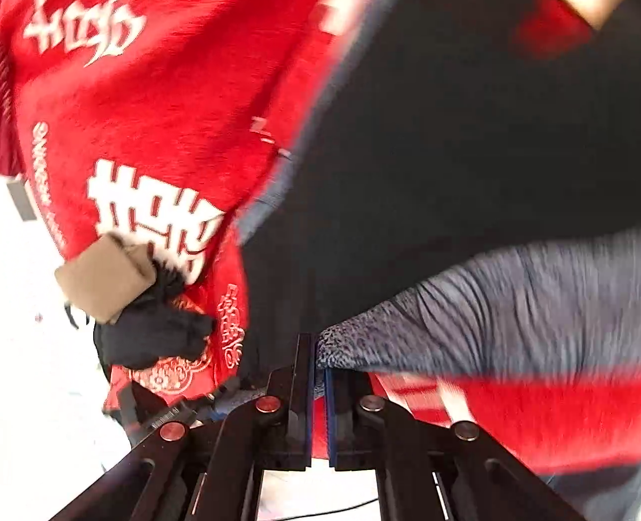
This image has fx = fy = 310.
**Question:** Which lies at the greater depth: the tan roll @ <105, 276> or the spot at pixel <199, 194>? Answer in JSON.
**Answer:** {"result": "tan roll @ <105, 276>"}

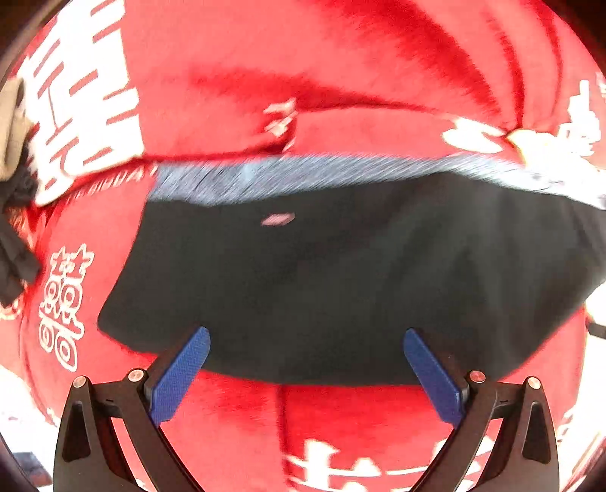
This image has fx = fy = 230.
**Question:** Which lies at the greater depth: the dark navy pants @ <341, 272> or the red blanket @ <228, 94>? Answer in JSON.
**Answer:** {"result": "red blanket"}

